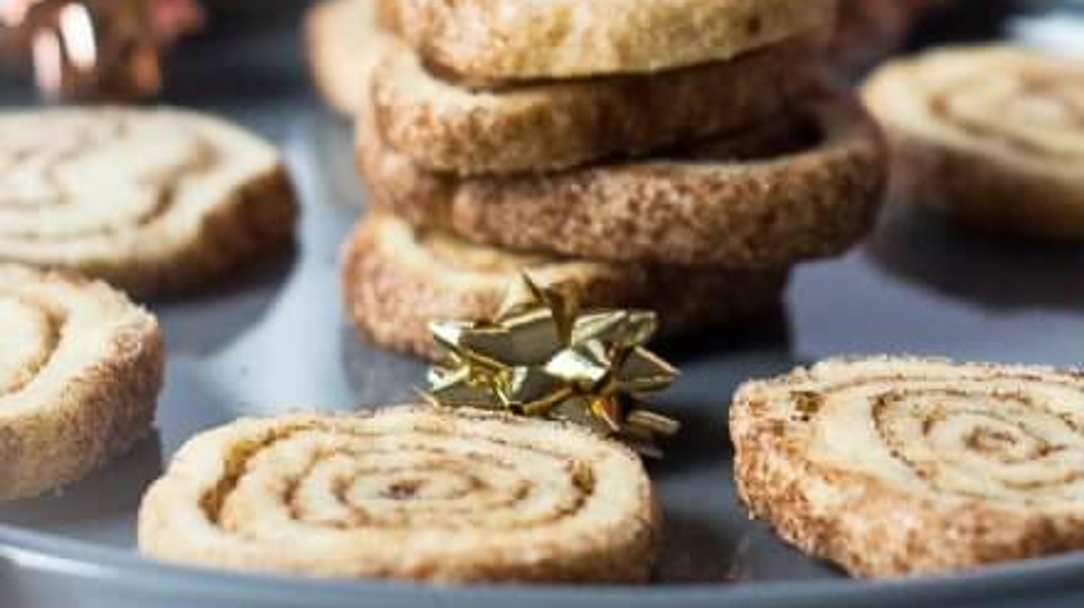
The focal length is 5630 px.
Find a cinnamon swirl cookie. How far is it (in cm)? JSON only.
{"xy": [663, 195], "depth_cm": 64.7}
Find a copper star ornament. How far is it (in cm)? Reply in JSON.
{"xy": [555, 365], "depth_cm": 62.5}
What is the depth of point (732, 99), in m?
0.655
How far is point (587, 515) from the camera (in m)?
0.587
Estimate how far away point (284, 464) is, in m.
0.599
